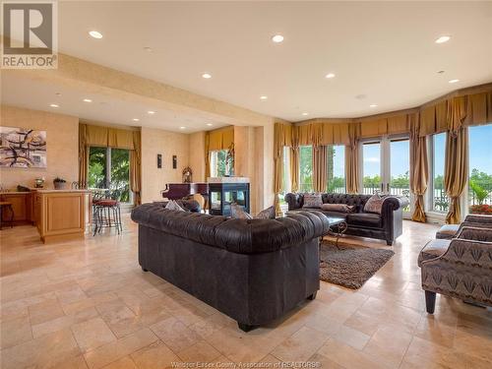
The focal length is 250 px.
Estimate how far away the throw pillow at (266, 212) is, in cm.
238.0
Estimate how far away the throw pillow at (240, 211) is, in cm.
236.6
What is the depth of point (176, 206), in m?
2.982
